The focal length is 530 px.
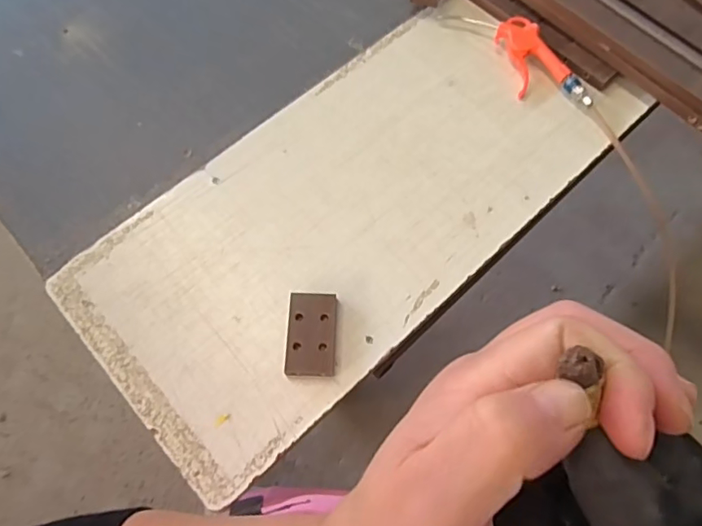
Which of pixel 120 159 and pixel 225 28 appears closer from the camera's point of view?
pixel 120 159

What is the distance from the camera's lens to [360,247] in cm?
71.9

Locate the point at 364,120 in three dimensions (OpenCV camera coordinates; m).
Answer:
(0.021, -0.218, 0.806)

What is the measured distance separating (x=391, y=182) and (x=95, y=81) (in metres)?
0.50

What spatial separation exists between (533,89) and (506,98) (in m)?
0.05

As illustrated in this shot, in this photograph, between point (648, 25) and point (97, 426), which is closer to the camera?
point (648, 25)

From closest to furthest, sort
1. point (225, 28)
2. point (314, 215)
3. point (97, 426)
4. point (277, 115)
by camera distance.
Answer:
1. point (314, 215)
2. point (277, 115)
3. point (225, 28)
4. point (97, 426)

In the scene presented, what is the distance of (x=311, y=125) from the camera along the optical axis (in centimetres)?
80.4

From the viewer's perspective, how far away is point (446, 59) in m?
0.86

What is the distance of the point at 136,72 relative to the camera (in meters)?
0.85

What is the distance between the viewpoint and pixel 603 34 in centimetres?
82.1

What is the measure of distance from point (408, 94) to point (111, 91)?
46.8 centimetres

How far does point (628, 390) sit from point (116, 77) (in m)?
0.89

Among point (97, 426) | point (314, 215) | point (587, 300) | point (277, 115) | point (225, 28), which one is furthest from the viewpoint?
point (587, 300)

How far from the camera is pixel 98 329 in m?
0.68

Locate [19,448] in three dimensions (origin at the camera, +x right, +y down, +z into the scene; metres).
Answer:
(-0.807, 0.451, 1.282)

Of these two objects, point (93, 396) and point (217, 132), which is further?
point (93, 396)

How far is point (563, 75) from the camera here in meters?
0.82

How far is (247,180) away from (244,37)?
305 mm

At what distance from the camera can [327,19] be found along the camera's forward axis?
36.33 inches

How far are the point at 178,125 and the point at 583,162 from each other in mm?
623

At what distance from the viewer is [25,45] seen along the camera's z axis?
0.88 m

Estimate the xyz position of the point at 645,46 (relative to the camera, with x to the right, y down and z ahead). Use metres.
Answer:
(0.446, -0.329, 0.798)
